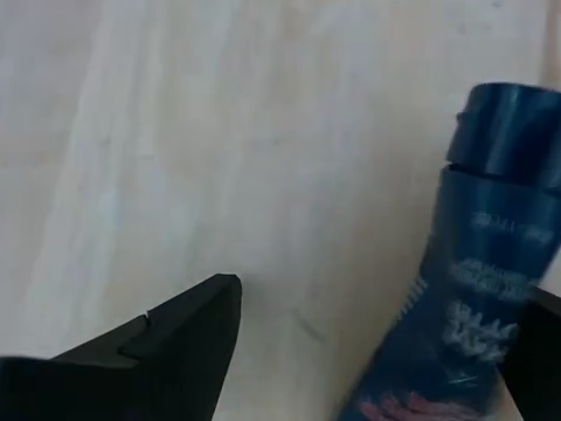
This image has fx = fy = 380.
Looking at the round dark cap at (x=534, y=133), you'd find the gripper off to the left in this shot.
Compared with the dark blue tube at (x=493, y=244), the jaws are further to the left in the image.
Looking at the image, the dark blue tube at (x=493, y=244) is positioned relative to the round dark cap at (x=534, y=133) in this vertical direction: down.
